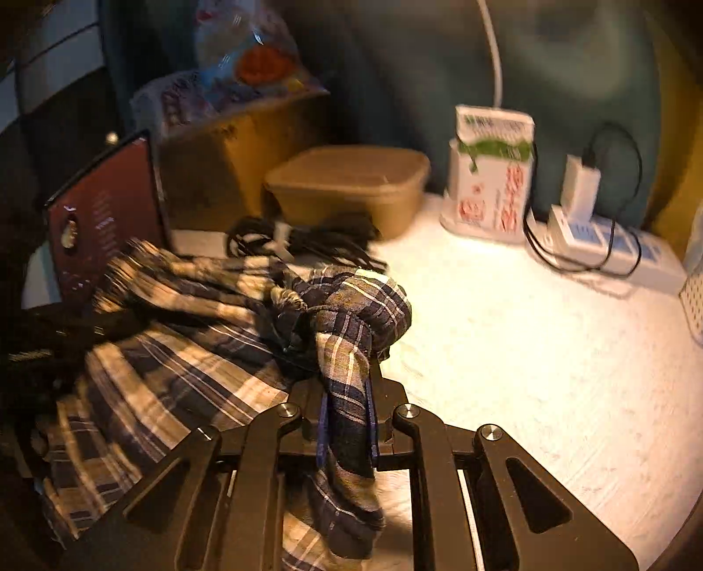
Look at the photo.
Could you estimate how far the plaid pants at 185,352 is from the camera?
Answer: 12.4 cm.
Estimate the camera's range to the brown lidded container at 352,185.
Answer: 21.8 cm.
distance the plaid pants at 185,352 and the brown lidded container at 352,185
Answer: 17.9 cm.
Which is farther out, the white carton at 492,171 or the white table at 527,352?
Answer: The white carton.
In this picture, how far from the camera is pixel 157,331?
Answer: 13.7 cm.
Pixel 322,121 is how far from the camera?
Answer: 31.9 cm.
Give the depth of pixel 337,86 relative to the camera.
Answer: 27.9 cm.
Where along the depth axis is pixel 449,407, counting from the camera?
Answer: 13.0 cm.
